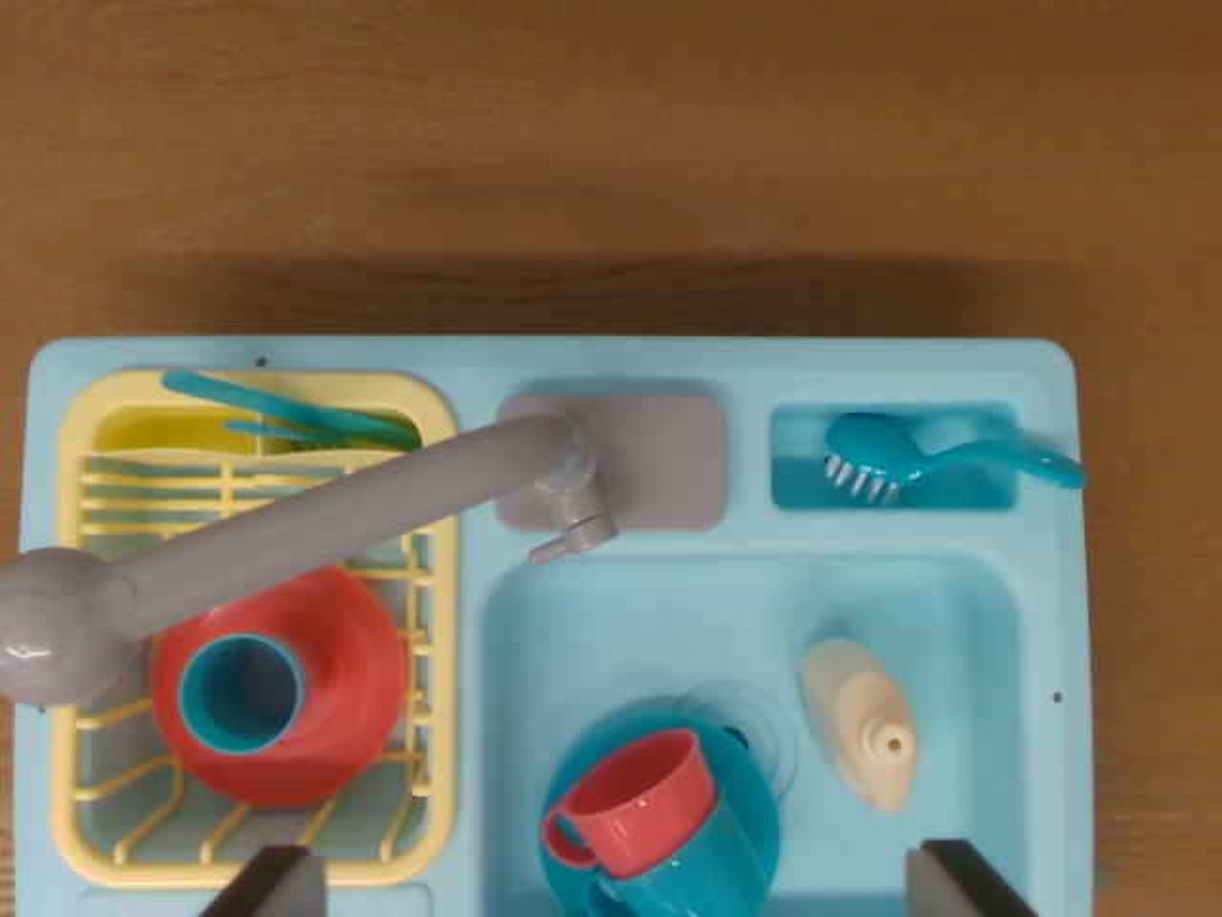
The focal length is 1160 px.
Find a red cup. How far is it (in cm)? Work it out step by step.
Pixel: (634, 805)
Opposite edges: (591, 853), (699, 745)
Apparent size = sqrt((699 - 591)^2 + (853 - 745)^2) = 153 px
True size: about 5.6 cm
Depth = focal length * true size / apparent size = 1160 * 5.6 / 153 = 42.5 cm
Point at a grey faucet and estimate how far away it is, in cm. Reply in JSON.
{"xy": [287, 547], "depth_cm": 24.5}
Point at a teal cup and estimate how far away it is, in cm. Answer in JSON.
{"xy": [249, 690], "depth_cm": 45.0}
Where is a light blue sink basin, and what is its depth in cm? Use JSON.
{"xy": [955, 612], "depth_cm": 49.3}
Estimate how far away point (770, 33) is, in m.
0.542
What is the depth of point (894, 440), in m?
0.451
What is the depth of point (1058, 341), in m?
0.541
